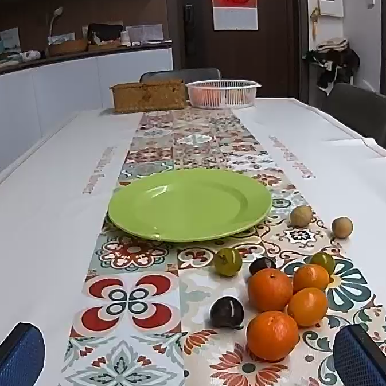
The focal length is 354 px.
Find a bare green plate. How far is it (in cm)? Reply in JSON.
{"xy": [190, 204], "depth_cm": 49.5}
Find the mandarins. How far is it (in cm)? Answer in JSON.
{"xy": [272, 336], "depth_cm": 24.5}
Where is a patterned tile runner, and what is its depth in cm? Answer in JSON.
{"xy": [136, 382], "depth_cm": 24.7}
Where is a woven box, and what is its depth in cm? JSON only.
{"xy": [148, 95], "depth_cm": 116.0}
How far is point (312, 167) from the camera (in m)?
0.622
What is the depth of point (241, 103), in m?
1.177
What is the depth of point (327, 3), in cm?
202.5
